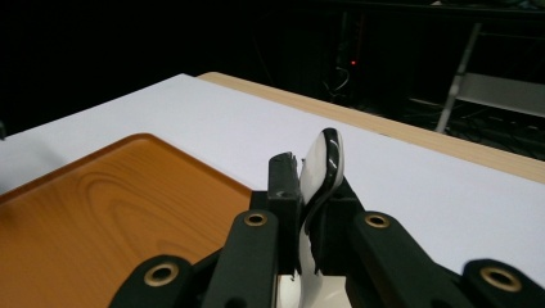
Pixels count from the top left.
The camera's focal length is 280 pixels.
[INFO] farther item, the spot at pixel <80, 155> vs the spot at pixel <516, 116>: the spot at pixel <516, 116>
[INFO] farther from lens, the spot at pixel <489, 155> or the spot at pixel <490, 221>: the spot at pixel <489, 155>
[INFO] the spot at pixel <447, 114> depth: 60.4 inches
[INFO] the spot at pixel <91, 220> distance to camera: 13.6 inches
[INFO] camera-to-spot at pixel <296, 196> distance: 3.1 inches
